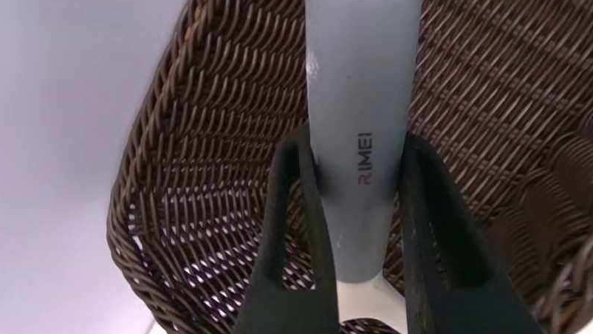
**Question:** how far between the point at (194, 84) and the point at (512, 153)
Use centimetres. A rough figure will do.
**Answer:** approximately 17 centimetres

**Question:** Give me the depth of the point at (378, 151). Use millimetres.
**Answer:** approximately 110 millimetres

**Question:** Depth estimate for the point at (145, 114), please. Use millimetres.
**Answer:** approximately 248 millimetres

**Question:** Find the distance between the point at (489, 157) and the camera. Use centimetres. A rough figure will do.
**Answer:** approximately 24 centimetres

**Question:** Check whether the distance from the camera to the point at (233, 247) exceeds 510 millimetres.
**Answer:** no

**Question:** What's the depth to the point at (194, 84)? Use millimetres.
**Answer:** approximately 245 millimetres

